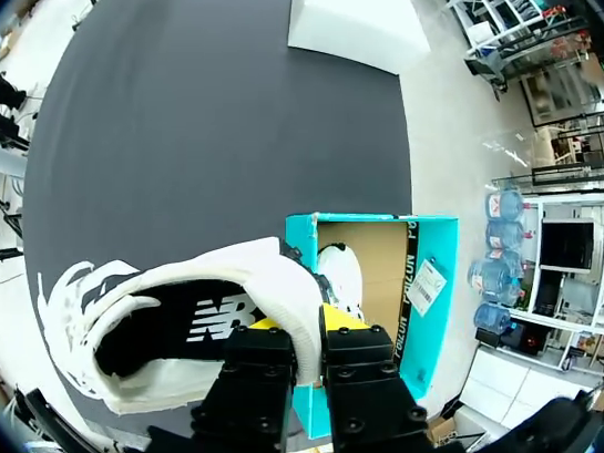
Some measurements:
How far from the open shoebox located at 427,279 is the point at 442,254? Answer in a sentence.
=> The straight-line distance between the point at 442,254 and the open shoebox located at 427,279 is 68 millimetres.
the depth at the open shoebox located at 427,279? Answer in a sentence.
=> Looking through the camera, the open shoebox located at 427,279 is about 427 millimetres away.
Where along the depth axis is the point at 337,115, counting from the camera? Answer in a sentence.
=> The distance between the lens and the point at 337,115 is 451 millimetres.
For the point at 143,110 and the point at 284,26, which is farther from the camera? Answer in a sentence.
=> Seen from the camera, of the point at 143,110 and the point at 284,26 the further one is the point at 284,26.
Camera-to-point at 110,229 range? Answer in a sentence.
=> The camera depth at the point at 110,229 is 329 millimetres.
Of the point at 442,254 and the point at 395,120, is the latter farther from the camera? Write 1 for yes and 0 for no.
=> 1
